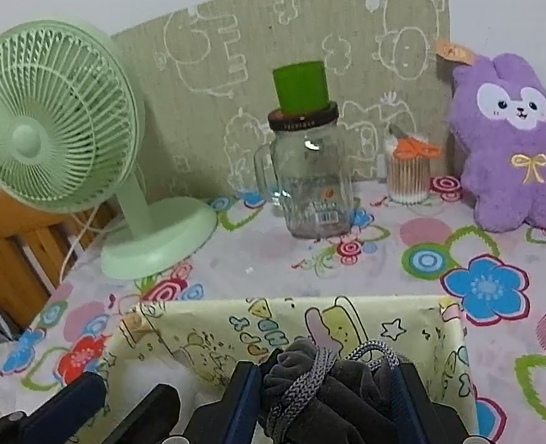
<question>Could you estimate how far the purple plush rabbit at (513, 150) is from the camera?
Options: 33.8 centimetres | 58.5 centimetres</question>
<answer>33.8 centimetres</answer>
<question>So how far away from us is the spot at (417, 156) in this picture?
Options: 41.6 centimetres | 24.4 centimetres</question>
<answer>41.6 centimetres</answer>
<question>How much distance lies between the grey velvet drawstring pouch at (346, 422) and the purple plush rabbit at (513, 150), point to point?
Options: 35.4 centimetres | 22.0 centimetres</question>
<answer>35.4 centimetres</answer>
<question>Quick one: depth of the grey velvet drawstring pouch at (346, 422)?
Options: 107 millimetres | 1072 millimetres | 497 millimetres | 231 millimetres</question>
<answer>107 millimetres</answer>
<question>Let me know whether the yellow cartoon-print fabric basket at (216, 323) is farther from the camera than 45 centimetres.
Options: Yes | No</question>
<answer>No</answer>
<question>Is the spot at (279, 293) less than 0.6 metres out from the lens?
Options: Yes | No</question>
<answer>Yes</answer>
